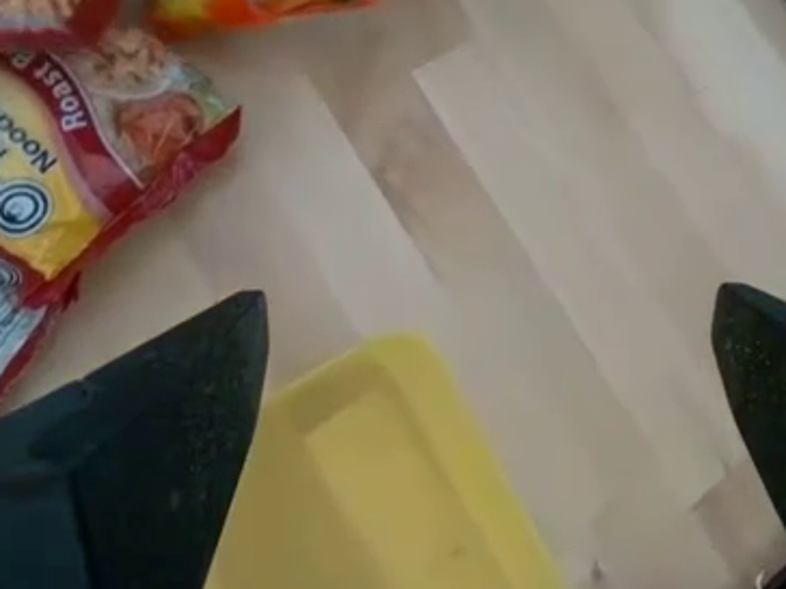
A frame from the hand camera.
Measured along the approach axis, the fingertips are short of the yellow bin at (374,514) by 14.9 cm.
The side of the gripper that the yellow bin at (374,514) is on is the left.
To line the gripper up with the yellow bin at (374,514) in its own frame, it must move 18.4 cm down.
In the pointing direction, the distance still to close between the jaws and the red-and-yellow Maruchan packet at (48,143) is 17.5 cm.
